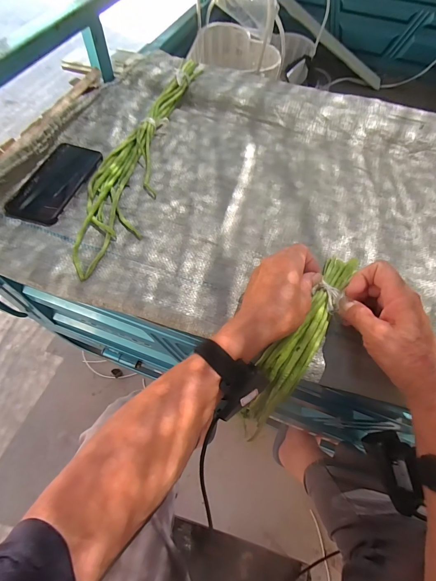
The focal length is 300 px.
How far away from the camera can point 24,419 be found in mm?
1094

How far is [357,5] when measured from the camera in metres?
1.190

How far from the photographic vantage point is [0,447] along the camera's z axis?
103.5 centimetres

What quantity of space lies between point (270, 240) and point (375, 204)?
20.7cm

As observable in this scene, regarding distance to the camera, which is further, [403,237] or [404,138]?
[404,138]

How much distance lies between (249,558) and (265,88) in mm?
989

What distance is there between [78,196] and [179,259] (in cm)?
20.7

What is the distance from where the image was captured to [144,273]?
16.10 inches

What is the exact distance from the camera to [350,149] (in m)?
0.587

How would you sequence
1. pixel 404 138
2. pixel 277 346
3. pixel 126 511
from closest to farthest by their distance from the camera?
1. pixel 126 511
2. pixel 277 346
3. pixel 404 138

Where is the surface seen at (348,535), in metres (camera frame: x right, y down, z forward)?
(0.171, 0.323, 0.392)

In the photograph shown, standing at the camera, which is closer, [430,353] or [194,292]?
[430,353]

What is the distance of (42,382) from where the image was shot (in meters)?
1.158

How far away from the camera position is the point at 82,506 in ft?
0.759

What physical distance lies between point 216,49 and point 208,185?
2.619 feet

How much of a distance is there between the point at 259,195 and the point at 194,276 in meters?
0.198

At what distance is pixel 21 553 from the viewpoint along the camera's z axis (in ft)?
0.666

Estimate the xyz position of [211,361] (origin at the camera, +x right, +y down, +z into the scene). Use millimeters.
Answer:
(-6, 70, 294)

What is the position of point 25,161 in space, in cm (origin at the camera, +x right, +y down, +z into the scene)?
(-31.0, -20.8, 47.9)

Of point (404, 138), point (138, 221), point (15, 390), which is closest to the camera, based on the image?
point (138, 221)

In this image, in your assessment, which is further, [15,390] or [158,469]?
[15,390]

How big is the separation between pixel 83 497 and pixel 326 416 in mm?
437

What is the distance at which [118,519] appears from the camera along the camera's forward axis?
9.56 inches
